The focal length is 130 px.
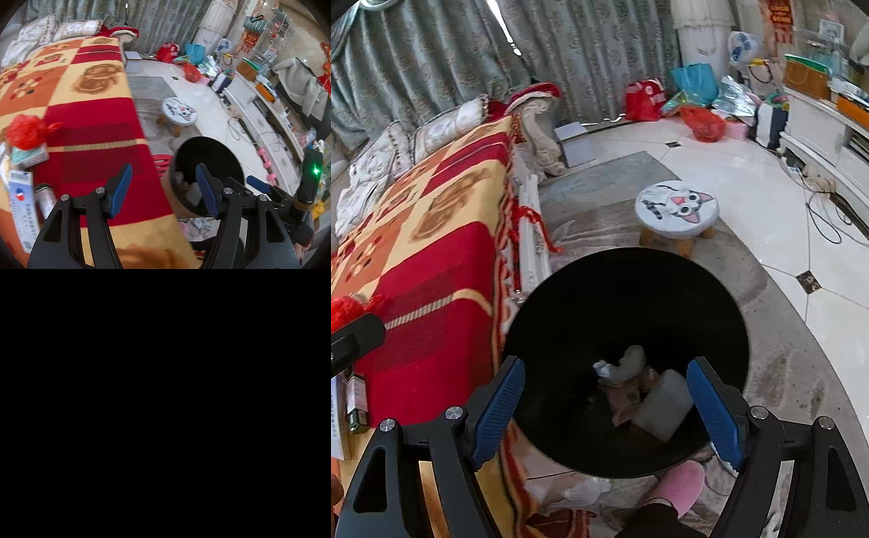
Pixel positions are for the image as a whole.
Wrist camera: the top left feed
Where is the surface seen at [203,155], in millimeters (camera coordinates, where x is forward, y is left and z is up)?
(355, -116, -56)

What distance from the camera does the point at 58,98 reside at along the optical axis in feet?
0.780

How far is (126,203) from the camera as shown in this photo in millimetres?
164

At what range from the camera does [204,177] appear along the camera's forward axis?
0.095 metres

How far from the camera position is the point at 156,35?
62.92 inches

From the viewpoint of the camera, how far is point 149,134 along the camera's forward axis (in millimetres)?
870

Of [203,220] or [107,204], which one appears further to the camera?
[203,220]

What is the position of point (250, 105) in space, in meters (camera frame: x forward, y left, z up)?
(1.247, -1.040, 0.355)

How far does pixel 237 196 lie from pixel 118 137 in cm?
21.3

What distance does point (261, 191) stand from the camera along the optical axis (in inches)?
6.61

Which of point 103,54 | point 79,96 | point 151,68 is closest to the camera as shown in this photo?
point 79,96

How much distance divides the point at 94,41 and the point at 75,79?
1.812ft

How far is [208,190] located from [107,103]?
278mm

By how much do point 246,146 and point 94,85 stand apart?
4.565 ft

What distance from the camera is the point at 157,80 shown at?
1360mm

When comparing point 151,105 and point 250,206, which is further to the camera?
point 151,105

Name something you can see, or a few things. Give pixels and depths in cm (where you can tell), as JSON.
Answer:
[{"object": "white carton", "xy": [23, 209]}, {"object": "white TV cabinet", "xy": [267, 132], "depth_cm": 107.5}, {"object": "small can", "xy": [46, 199]}, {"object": "red crumpled bag", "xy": [26, 134]}]

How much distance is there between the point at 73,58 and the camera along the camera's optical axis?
38.0 cm
